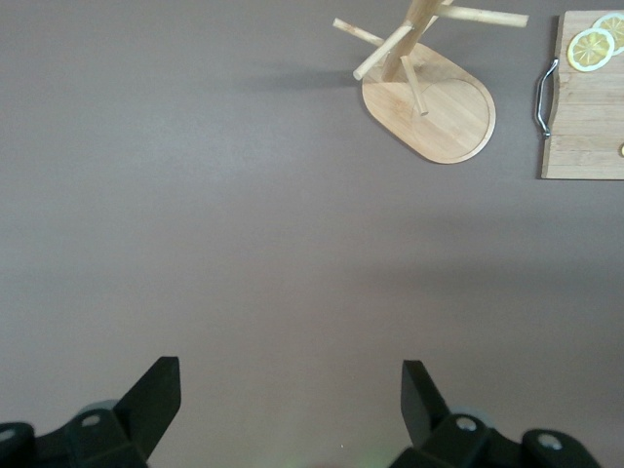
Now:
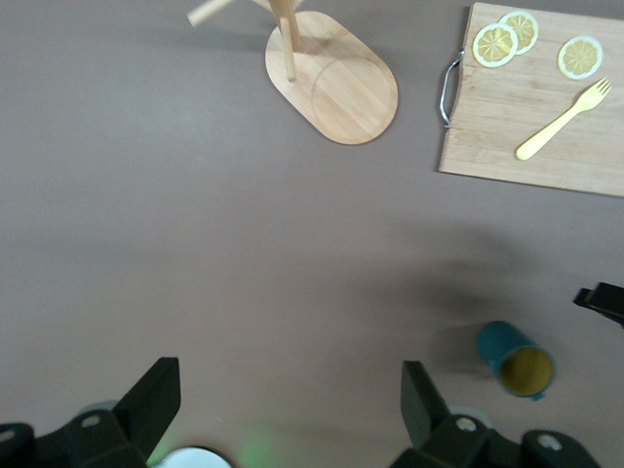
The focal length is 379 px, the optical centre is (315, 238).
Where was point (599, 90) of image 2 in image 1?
out of view
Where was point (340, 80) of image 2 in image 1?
[437, 103]
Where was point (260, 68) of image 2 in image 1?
[357, 101]
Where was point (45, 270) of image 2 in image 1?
[160, 319]
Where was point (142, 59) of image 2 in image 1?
[241, 107]
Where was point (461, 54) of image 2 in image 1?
[555, 62]
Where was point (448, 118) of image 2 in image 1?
[546, 126]
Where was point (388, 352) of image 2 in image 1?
[505, 361]
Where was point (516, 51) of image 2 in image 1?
[613, 52]
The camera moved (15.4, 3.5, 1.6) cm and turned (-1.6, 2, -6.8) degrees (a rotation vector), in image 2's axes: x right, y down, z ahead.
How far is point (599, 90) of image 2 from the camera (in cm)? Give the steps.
Match in image 1: out of view, so can't triangulate
Depth by eye: about 53.8 cm
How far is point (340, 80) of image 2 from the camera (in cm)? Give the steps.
Match in image 1: (437, 103)
Lens distortion: small
With the camera's turn undone = (437, 103) rotated by (1.6, -2, 6.8) degrees = (439, 107)
Parallax in x = 439 - 340 = 99 px
Pixels from centre = 439 - 315 = 124 px
Depth = (focal length * move right - pixels from centre * move ahead) / parallax = (379 * 15.4 - 124 * 1.6) / 99 = (5836.6 - 198.4) / 99 = 5638.2 / 99 = 57.0 cm
